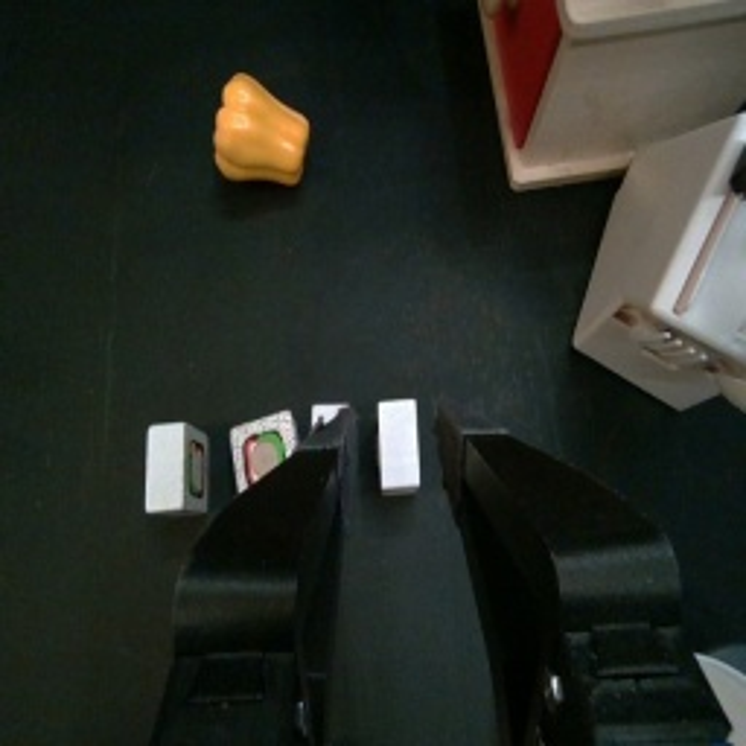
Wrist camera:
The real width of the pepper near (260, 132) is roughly 5.8 centimeters.
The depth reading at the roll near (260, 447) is 26.7 centimeters.
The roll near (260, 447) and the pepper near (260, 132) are 15.3 centimeters apart.
